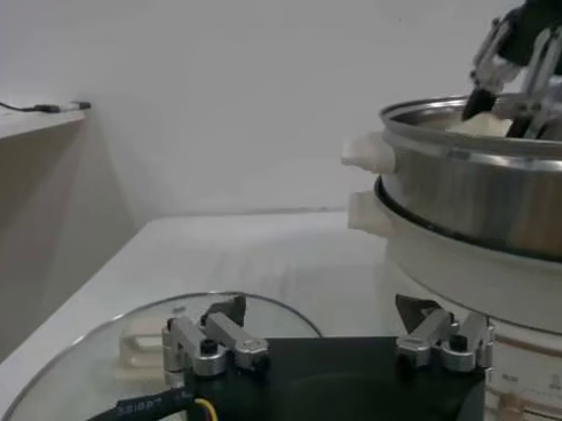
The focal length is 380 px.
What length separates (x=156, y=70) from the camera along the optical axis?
65.0cm

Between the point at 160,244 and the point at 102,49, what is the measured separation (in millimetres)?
341

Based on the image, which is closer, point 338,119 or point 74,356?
point 74,356

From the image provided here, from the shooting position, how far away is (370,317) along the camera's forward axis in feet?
1.349

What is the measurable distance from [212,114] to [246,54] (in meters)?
0.118

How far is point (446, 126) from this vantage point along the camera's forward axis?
426 millimetres

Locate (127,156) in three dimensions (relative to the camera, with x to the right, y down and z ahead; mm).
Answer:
(-281, -100, 707)

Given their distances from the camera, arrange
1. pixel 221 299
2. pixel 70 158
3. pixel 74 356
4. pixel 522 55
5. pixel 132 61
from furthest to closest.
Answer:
pixel 70 158
pixel 132 61
pixel 221 299
pixel 74 356
pixel 522 55

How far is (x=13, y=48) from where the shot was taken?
658mm

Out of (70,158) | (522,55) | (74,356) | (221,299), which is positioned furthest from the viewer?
(70,158)

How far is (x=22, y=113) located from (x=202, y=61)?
289mm

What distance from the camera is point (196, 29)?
62.0cm

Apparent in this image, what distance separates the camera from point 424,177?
10.55 inches

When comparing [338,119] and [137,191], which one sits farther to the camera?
[137,191]

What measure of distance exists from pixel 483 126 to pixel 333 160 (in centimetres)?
36.7

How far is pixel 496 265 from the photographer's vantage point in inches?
9.43

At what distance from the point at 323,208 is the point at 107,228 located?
1.409ft

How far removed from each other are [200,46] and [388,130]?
437mm

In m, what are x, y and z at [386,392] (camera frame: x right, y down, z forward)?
(0.038, 0.067, 0.134)

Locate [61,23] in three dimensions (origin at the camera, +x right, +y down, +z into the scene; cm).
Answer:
(-36.1, -30.7, 63.7)

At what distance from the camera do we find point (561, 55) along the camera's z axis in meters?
0.256

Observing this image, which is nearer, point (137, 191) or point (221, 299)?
point (221, 299)

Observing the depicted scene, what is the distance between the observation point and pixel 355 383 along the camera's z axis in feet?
0.459
